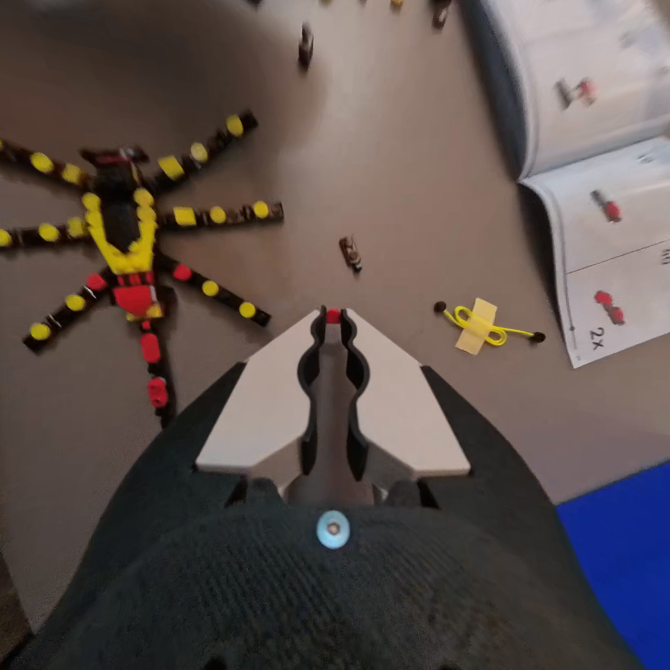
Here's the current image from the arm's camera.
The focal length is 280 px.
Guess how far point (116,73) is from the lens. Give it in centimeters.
Depth: 15.7 cm.
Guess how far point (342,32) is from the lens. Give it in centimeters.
Depth: 16.8 cm.
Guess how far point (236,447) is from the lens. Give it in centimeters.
Depth: 6.8 cm.
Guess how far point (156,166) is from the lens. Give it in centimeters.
Depth: 16.1 cm.
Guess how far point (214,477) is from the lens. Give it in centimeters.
Depth: 6.2 cm.
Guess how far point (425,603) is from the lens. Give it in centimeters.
Depth: 4.2 cm.
